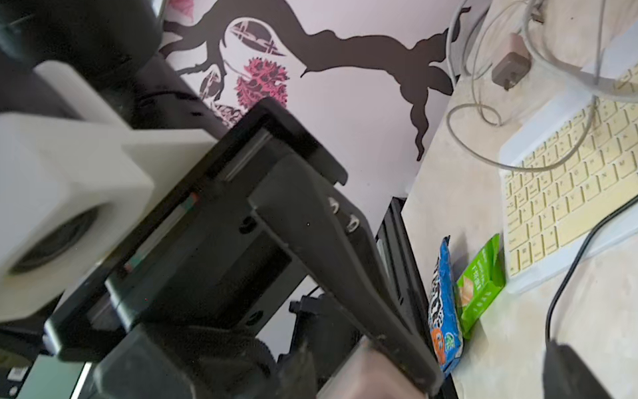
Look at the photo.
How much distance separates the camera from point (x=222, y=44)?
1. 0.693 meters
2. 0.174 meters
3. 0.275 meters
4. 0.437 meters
1.
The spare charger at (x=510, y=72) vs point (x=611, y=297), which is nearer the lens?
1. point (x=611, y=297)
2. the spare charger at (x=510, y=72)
1.
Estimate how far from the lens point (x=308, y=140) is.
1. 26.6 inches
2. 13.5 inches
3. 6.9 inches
3.
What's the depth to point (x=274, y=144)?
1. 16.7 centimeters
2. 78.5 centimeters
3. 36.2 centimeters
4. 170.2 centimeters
1.
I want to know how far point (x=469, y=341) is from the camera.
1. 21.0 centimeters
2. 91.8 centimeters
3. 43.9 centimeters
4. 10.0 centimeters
3.
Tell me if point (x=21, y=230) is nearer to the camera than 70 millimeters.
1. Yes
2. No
2.
